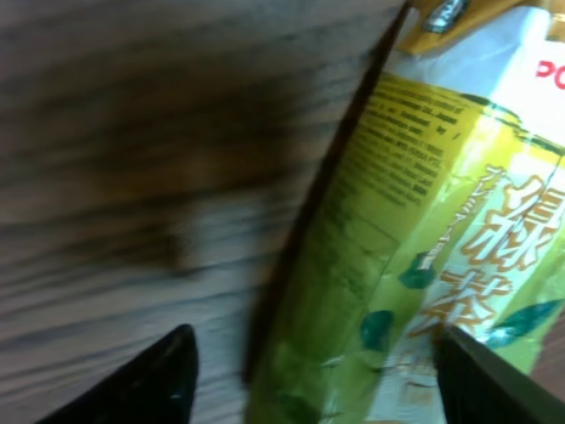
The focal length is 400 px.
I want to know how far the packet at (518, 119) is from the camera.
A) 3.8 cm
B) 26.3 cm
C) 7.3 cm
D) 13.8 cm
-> C
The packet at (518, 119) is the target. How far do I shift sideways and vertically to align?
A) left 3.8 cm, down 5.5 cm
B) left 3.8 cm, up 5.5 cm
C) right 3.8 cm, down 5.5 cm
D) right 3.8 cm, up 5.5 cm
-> D
